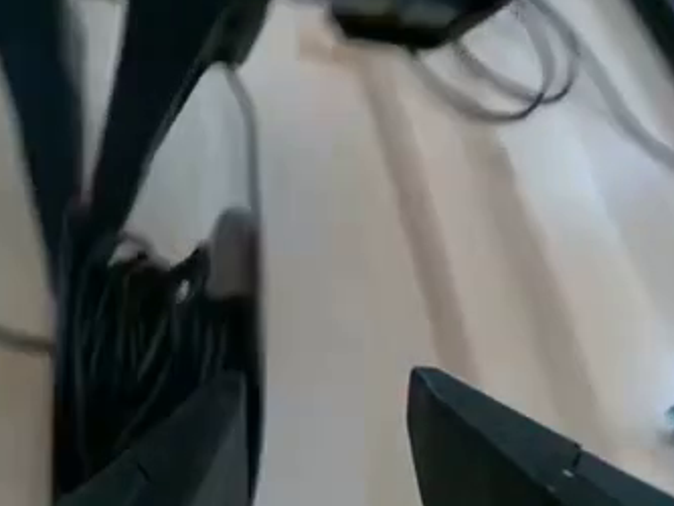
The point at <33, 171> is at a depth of 14 centimeters.
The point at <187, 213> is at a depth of 20 centimeters.
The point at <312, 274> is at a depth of 21 centimeters.
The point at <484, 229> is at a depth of 25 centimeters.
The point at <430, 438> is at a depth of 9 centimeters.
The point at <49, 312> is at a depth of 16 centimeters.
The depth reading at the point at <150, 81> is 14 centimeters.
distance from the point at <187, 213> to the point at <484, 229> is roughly 11 centimeters
